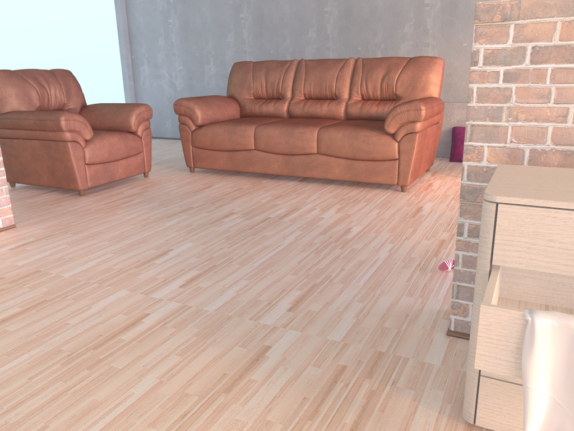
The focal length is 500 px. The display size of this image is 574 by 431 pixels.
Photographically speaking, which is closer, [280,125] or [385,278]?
[385,278]

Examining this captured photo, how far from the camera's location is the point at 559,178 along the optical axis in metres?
1.24

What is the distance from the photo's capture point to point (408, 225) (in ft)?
9.47

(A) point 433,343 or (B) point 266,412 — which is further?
(A) point 433,343

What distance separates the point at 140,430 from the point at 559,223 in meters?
1.12

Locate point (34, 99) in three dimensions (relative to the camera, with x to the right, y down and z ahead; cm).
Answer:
(-200, -92, 395)

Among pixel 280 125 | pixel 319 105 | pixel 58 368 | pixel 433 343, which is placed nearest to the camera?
pixel 58 368

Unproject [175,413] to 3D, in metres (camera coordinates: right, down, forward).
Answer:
(-0.30, 0.53, 1.34)

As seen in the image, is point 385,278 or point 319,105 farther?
point 319,105

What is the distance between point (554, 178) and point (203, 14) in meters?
5.52

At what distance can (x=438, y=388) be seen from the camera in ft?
4.67

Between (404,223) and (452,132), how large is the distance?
2.24 metres

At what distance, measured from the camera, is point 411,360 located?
5.13ft

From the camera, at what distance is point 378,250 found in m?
2.50

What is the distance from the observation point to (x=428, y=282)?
2120 mm

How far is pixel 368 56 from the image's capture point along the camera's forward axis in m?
5.20

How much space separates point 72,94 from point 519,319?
423 centimetres

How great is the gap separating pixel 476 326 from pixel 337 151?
8.74 feet

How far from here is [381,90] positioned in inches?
165

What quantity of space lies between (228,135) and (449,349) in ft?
9.65

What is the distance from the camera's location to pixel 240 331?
1758mm

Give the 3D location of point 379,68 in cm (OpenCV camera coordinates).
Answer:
(78, -125, 421)

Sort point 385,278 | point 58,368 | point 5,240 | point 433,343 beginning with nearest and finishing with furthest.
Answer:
point 58,368 < point 433,343 < point 385,278 < point 5,240
